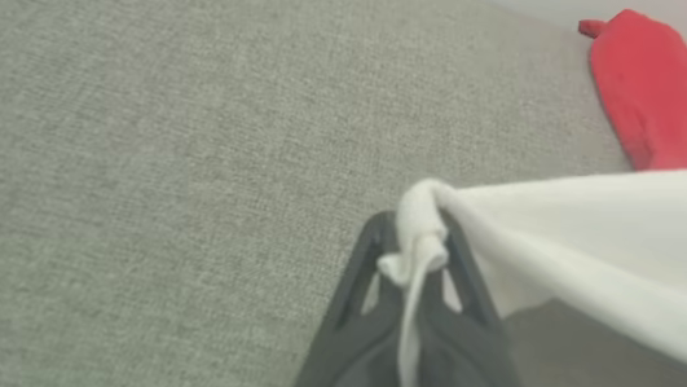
Question: Tell me if the surface at (78, 295) is beyond 300 millimetres from the camera.
Answer: no

Question: Tell me if the surface at (25, 20) is beyond 310 millimetres from the camera.
Answer: no

Question: Tell me if the surface at (483, 40) is beyond 110 millimetres from the camera.
Answer: yes

